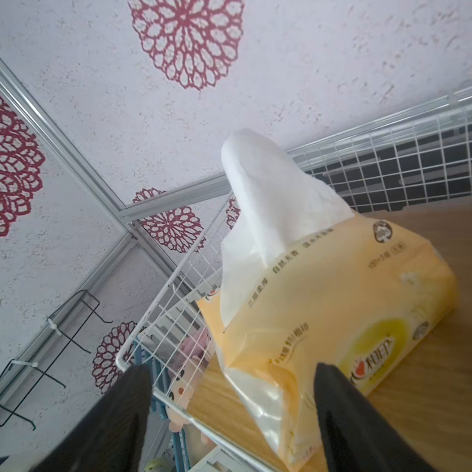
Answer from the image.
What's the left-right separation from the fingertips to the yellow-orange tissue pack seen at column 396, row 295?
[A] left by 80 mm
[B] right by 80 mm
[B] right by 80 mm
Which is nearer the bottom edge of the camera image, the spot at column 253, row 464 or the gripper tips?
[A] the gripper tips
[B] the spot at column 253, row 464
[B] the spot at column 253, row 464
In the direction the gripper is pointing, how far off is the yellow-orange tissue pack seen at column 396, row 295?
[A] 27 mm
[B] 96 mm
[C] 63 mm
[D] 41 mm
[D] 41 mm
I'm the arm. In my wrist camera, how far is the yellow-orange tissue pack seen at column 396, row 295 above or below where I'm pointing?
Up by 3 mm
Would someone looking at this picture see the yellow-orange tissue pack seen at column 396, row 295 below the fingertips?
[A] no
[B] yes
[A] no
